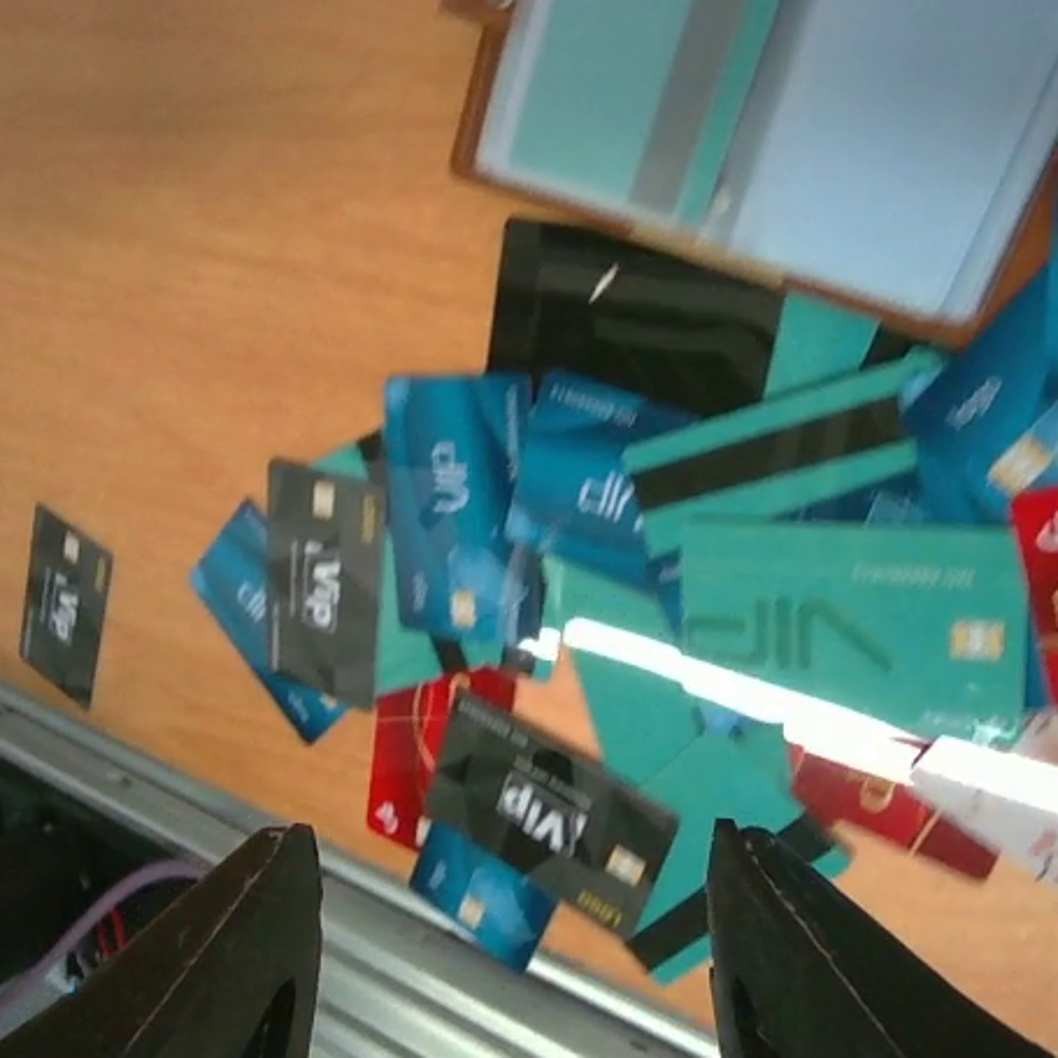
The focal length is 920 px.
Operator: If the blue card at <226, 580> were pushed toward the right edge of the photo, would it get horizontally farther from the teal credit card at <894, 626>?
Robot: No.
Operator: If the blue card at <226, 580> were knocked directly away from the teal credit card at <894, 626>, would it slide toward the right or left edge of the picture?
Robot: Left.
Operator: If you cropped rows off the bottom of the photo one at a time, which of the black VIP card at <531, 801> or the teal credit card at <894, 626> would disappear first?
Robot: The black VIP card.
